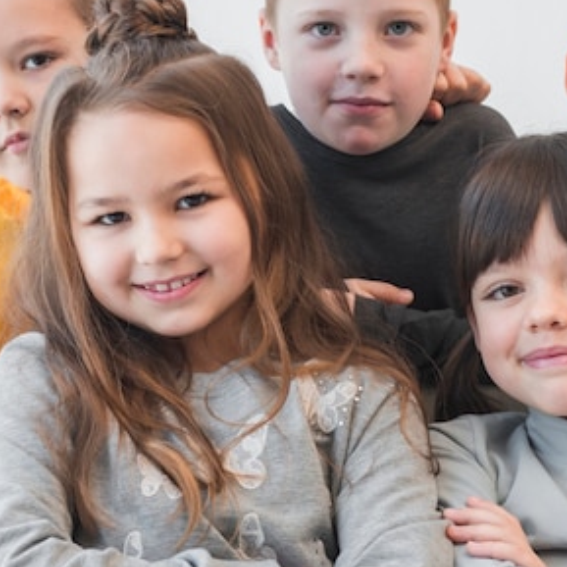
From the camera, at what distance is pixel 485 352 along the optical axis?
57.6 inches

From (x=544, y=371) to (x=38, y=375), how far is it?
1.44 ft

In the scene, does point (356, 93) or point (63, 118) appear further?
point (356, 93)

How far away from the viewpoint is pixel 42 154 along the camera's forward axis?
1435 mm

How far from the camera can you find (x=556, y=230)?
1.43m

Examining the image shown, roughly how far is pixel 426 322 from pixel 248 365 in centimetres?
26

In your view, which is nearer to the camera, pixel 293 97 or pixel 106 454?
pixel 106 454

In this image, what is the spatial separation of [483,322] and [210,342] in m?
0.25

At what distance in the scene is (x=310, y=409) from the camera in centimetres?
142

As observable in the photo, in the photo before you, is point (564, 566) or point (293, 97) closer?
point (564, 566)

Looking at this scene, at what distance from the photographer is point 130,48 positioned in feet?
4.71

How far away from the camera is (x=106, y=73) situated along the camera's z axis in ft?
4.67

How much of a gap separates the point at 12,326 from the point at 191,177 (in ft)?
0.91

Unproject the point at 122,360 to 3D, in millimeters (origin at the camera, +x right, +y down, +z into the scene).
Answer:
(-141, 67, 1428)

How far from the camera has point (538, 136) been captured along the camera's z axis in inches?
59.9

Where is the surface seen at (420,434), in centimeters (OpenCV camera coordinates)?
(12, 13, 144)

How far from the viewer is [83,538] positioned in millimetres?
1369

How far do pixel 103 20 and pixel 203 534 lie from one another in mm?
471

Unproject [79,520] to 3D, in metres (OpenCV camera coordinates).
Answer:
(-0.17, 0.20, 1.37)

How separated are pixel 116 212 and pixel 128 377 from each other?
0.48ft

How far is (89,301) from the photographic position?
1.44 m
